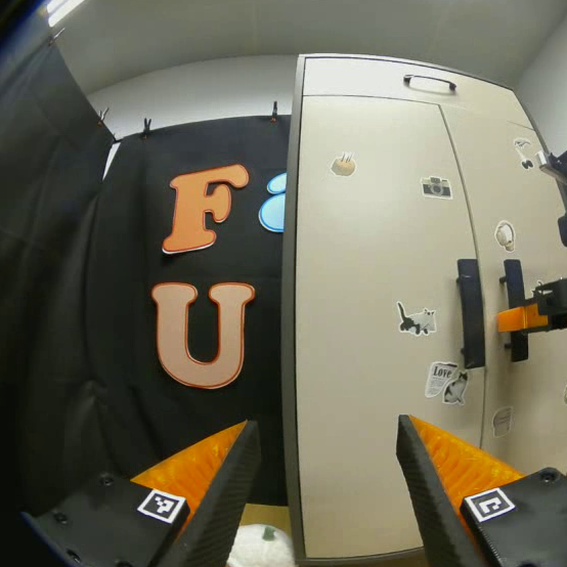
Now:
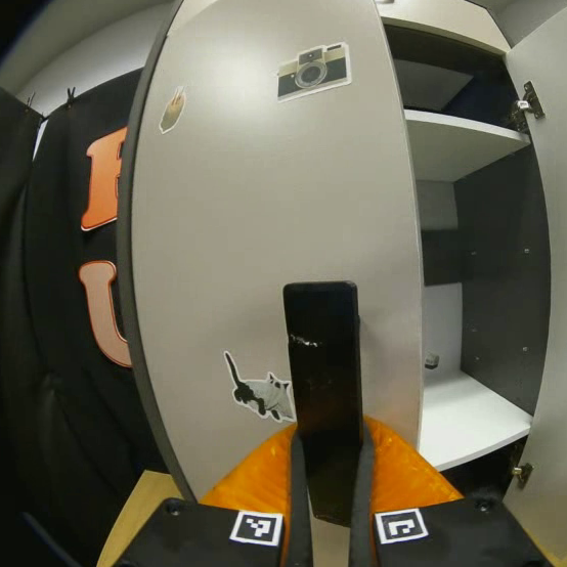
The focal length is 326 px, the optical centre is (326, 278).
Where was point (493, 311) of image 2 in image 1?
hidden
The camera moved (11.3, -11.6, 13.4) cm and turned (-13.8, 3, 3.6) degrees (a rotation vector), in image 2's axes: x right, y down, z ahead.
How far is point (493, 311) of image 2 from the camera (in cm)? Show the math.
Same point in image 1: hidden, so can't triangulate
Estimated depth ≈ 42.2 cm
